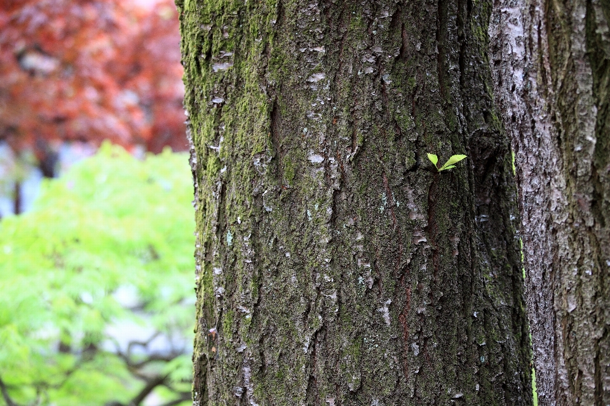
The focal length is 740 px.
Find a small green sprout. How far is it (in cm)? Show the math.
Location: (447, 163)
Opposite edges: (430, 161), (465, 157)
Size in pixels = √((465 − 430)² + (161 − 157)²) = 35 px
True size ≈ 4.2 cm
Depth = focal length × true size / size in pixels = 740 × 4.2 / 35 = 88.8 cm
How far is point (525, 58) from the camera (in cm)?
85.8
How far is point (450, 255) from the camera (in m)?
0.90
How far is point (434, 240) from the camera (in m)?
0.89
